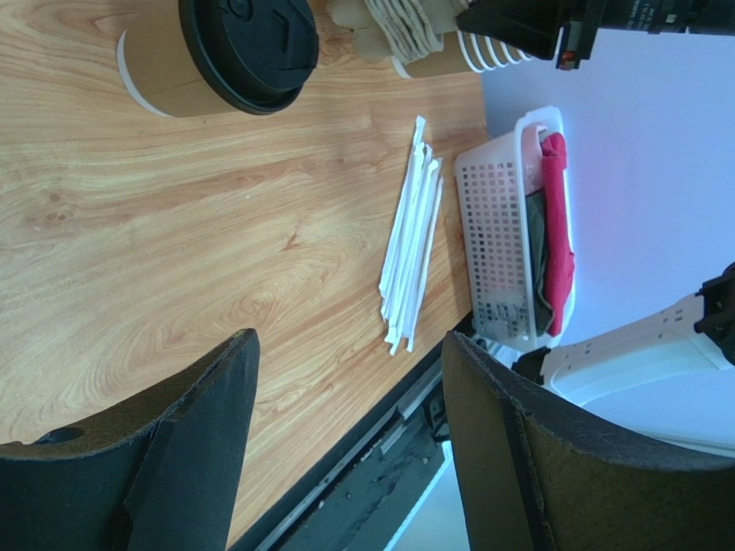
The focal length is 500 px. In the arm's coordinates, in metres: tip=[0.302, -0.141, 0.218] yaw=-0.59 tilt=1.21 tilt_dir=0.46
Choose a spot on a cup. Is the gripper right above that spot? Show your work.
Cup: pixel (217, 56)
Spot straight below the gripper: (50, 328)
Offset right in the image ≈ 0.033 m
Offset up in the image ≈ 0.141 m
Image right, in the arm's axes = (cos(yaw), sin(yaw)) = (cos(-0.59), sin(-0.59)) = (0.831, -0.556)
Image up, in the arm's axes = (-sin(yaw), cos(yaw)) = (0.556, 0.831)
Move = offset right × image right + offset up × image up = 0.033 × (0.831, -0.556) + 0.141 × (0.556, 0.831) = (0.106, 0.099) m
New position = tip + move = (0.302, -0.141) + (0.106, 0.099) = (0.408, -0.042) m
Distance to move = √(0.106² + 0.099²) = 0.145 m
Lined up (within 0.02 m)? 0.145 ≥ 0.02, so no
